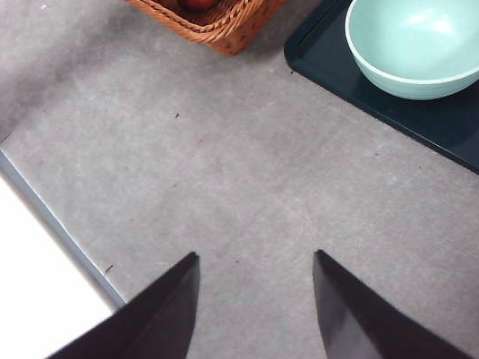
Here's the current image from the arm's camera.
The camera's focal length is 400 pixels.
<question>Aligning with the teal bowl at pixel (431, 23). Lateral correction? Vertical correction?
1: left 6.1 inches, down 2.4 inches 2: right 6.1 inches, down 2.4 inches 3: right 6.1 inches, up 2.4 inches 4: left 6.1 inches, up 2.4 inches</question>
<answer>3</answer>
<question>If the hand keeps moving straight where it points, how far until the fingertips are level with the teal bowl at pixel (431, 23)?
1: 48.3 inches 2: 22.8 inches 3: 5.1 inches 4: 10.8 inches</question>
<answer>4</answer>
